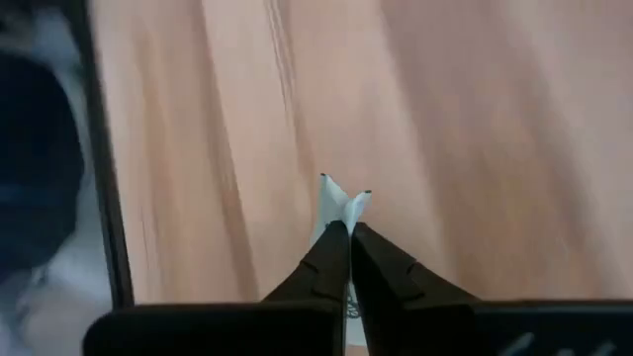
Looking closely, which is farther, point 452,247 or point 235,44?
point 235,44

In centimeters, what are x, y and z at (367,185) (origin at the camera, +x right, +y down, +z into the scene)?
(1.9, 0.3, 13.3)

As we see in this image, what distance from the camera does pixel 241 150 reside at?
16.3 centimetres

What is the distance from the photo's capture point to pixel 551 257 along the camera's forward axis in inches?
4.09

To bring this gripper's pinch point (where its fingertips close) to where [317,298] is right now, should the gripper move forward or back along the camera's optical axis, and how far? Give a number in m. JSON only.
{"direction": "back", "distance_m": 0.050}

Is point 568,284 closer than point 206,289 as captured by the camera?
Yes

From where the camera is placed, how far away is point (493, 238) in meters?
0.112

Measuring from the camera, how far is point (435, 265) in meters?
0.119

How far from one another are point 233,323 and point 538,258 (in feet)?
0.355

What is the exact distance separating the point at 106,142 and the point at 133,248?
0.245ft

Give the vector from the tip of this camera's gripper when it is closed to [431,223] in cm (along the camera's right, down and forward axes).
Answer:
(3.1, -0.2, 1.2)

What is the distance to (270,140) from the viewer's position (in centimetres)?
15.5

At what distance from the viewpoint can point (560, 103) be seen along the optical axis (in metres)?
0.105

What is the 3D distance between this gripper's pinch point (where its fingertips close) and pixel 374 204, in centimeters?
2.6

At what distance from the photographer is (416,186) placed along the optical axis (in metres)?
0.124

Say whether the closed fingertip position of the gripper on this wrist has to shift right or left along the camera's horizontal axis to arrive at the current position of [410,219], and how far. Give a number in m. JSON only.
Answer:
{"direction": "right", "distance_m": 0.024}

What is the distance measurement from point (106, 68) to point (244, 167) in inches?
5.65

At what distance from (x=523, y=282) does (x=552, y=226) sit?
2.1 cm

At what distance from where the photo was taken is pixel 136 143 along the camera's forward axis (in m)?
0.200

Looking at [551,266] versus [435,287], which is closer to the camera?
[435,287]

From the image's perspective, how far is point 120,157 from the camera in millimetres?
206

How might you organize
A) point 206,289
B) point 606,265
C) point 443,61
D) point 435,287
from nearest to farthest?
point 435,287 < point 606,265 < point 443,61 < point 206,289

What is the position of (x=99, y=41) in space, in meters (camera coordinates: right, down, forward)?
(-0.158, -0.098, 0.224)

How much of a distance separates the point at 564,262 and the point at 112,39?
280mm

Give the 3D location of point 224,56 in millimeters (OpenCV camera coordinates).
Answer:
(-53, -66, 172)

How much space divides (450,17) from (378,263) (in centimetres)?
10.2

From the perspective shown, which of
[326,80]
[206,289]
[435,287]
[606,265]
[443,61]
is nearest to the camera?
[435,287]
